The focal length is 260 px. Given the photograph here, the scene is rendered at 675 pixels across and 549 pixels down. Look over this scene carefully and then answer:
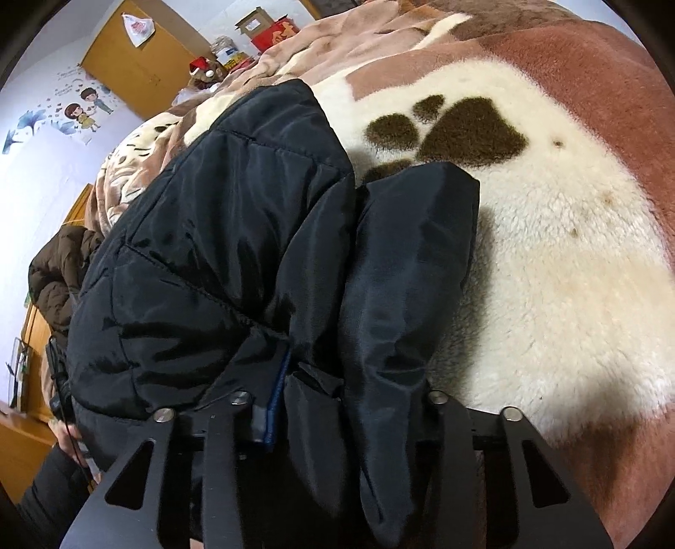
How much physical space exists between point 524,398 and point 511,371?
1.3cm

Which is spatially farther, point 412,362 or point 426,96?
point 426,96

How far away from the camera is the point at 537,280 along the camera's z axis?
8.1 cm

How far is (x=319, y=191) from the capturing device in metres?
0.101

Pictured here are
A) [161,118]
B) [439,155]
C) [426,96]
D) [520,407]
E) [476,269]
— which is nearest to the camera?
[520,407]

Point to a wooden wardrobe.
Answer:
[126,58]

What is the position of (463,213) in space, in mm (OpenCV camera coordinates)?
(46, -25, 85)

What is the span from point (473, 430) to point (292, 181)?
112 mm

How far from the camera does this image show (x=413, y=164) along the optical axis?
0.485 feet

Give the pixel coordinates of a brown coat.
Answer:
(55, 275)

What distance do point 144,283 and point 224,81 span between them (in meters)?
1.117

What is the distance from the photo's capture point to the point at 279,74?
0.425 meters

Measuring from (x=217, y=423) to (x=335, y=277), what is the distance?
0.212 feet

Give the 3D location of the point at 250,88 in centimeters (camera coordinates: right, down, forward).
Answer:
(-18.6, -42.2, 42.4)

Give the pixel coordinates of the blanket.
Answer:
(569, 253)

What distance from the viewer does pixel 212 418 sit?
0.066 meters

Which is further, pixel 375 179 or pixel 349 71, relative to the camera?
pixel 349 71

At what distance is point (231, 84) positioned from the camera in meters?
0.474

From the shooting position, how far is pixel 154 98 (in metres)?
1.429

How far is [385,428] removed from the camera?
66mm
